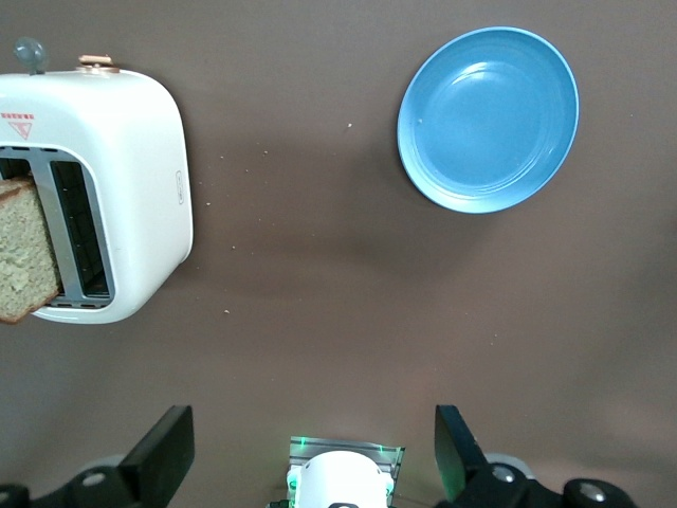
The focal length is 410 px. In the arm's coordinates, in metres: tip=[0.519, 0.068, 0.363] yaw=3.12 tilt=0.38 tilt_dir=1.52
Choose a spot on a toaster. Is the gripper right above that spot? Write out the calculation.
Toaster: pixel (95, 131)
Spot straight below the gripper: (335, 171)
Offset right in the image ≈ -0.183 m
Offset up in the image ≈ 0.079 m
Image right, in the arm's axes = (cos(yaw), sin(yaw)) = (cos(3.12), sin(3.12)) = (-1.000, 0.022)
Image up, in the arm's axes = (-sin(yaw), cos(yaw)) = (-0.022, -1.000)
Move = offset right × image right + offset up × image up = -0.183 × (-1.000, 0.022) + 0.079 × (-0.022, -1.000) = (0.181, -0.083) m
Goal = tip + move = (0.519, 0.068) + (0.181, -0.083) = (0.700, -0.015) m
Distance to move = √(0.181² + (-0.083)²) = 0.199 m
Lined up (within 0.02 m)? 0.199 ≥ 0.02, so no
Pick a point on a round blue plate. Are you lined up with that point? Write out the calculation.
Round blue plate: pixel (488, 122)
Spot straight below the gripper: (335, 171)
Offset right in the image ≈ 0.176 m
Offset up in the image ≈ 0.055 m
Image right, in the arm's axes = (cos(yaw), sin(yaw)) = (cos(3.12), sin(3.12)) = (-1.000, 0.022)
Image up, in the arm's axes = (-sin(yaw), cos(yaw)) = (-0.022, -1.000)
Move = offset right × image right + offset up × image up = 0.176 × (-1.000, 0.022) + 0.055 × (-0.022, -1.000) = (-0.177, -0.051) m
Goal = tip + move = (0.519, 0.068) + (-0.177, -0.051) = (0.342, 0.017) m
Distance to move = √((-0.177)² + (-0.051)²) = 0.184 m
Lined up (within 0.02 m)? 0.184 ≥ 0.02, so no
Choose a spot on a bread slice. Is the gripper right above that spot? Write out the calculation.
Bread slice: pixel (29, 272)
Spot straight below the gripper: (335, 171)
Offset right in the image ≈ -0.257 m
Offset up in the image ≈ -0.031 m
Image right, in the arm's axes = (cos(yaw), sin(yaw)) = (cos(3.12), sin(3.12)) = (-1.000, 0.022)
Image up, in the arm's axes = (-sin(yaw), cos(yaw)) = (-0.022, -1.000)
Move = offset right × image right + offset up × image up = -0.257 × (-1.000, 0.022) + (-0.031) × (-0.022, -1.000) = (0.258, 0.025) m
Goal = tip + move = (0.519, 0.068) + (0.258, 0.025) = (0.777, 0.093) m
Distance to move = √(0.258² + 0.025²) = 0.259 m
Lined up (within 0.02 m)? 0.259 ≥ 0.02, so no
